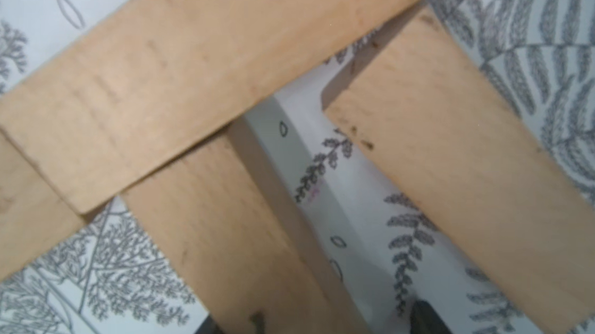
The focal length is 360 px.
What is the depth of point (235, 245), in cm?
7.4
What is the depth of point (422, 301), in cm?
9.6
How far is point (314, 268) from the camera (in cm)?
8.0
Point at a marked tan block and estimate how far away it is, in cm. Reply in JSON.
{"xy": [420, 110], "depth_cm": 6.5}
